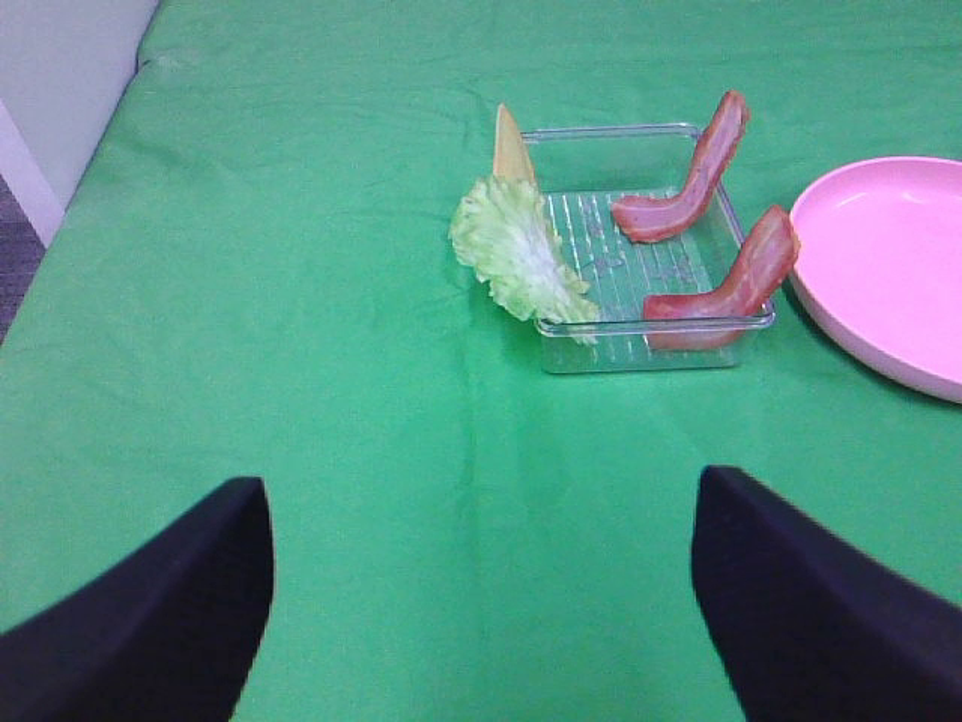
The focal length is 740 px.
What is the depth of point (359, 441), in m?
0.42
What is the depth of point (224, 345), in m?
0.47
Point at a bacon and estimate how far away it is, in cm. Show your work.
Pixel: (647, 218)
Endpoints: (629, 237), (746, 123)
Apparent size = sqrt((746 - 629)^2 + (237 - 123)^2) = 163 px
True size: about 10.6 cm
Distance from the camera = focal length * true size / apparent size = 740 * 10.6 / 163 = 48.1 cm
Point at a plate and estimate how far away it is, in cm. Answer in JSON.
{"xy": [877, 277], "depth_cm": 49.3}
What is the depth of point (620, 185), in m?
0.56
